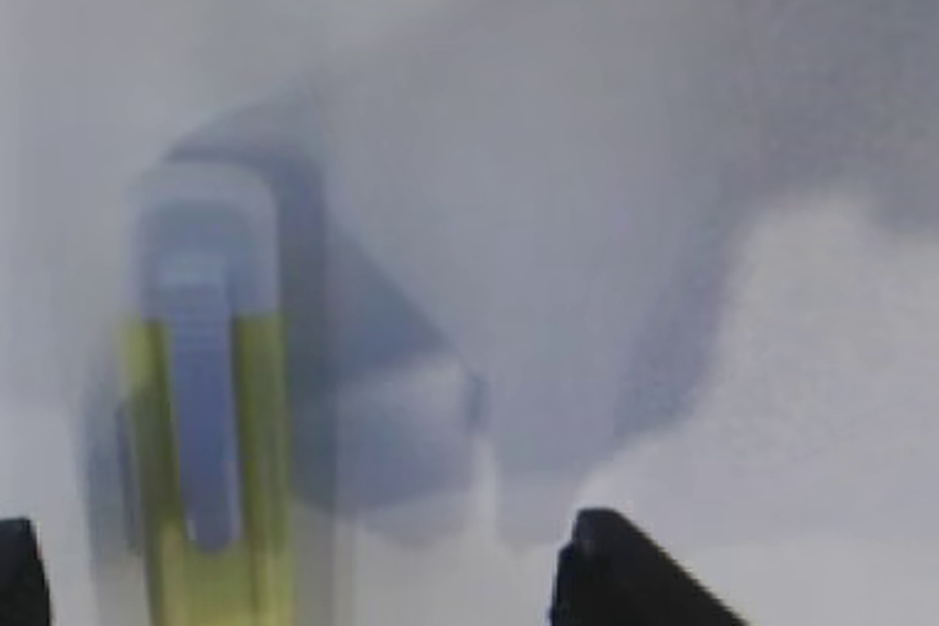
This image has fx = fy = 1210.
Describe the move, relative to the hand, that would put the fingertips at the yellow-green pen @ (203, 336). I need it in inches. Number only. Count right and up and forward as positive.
[-0.3, 1.0, 0.0]
